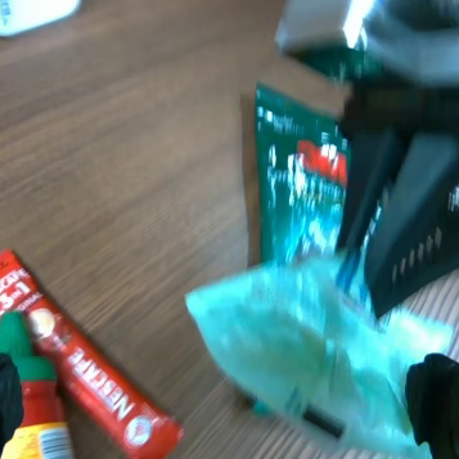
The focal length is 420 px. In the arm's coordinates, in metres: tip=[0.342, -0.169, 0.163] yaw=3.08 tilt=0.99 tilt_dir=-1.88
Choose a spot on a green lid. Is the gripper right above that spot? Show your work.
Green lid: at (35, 368)
Going straight down, the gripper lands at: (114, 419)
Offset right in the picture ≈ -0.045 m
Offset up in the picture ≈ 0.020 m
Picture right, in the arm's axes = (cos(yaw), sin(yaw)) = (cos(3.08), sin(3.08)) = (-0.998, 0.062)
Picture up, in the arm's axes = (-sin(yaw), cos(yaw)) = (-0.062, -0.998)
Move = offset right · picture right + offset up · picture up = -0.045 · (-0.998, 0.062) + 0.020 · (-0.062, -0.998) = (0.044, -0.023) m
Target = tip + move = (0.342, -0.169) + (0.044, -0.023) = (0.386, -0.192) m
Distance to move = √(0.044² + (-0.023)²) = 0.050 m
Lined up (within 0.02 m)? 0.050 ≥ 0.02, so no
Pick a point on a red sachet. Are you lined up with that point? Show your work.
Red sachet: at (4, 289)
Going straight down, the gripper lands at: (114, 419)
Offset right in the picture ≈ -0.071 m
Offset up in the picture ≈ 0.067 m
Picture right, in the arm's axes = (cos(yaw), sin(yaw)) = (cos(3.08), sin(3.08)) = (-0.998, 0.062)
Picture up, in the arm's axes = (-sin(yaw), cos(yaw)) = (-0.062, -0.998)
Move = offset right · picture right + offset up · picture up = -0.071 · (-0.998, 0.062) + 0.067 · (-0.062, -0.998) = (0.067, -0.071) m
Target = tip + move = (0.342, -0.169) + (0.067, -0.071) = (0.409, -0.240) m
Distance to move = √(0.067² + (-0.071)²) = 0.098 m
Lined up (within 0.02 m)? 0.098 ≥ 0.02, so no
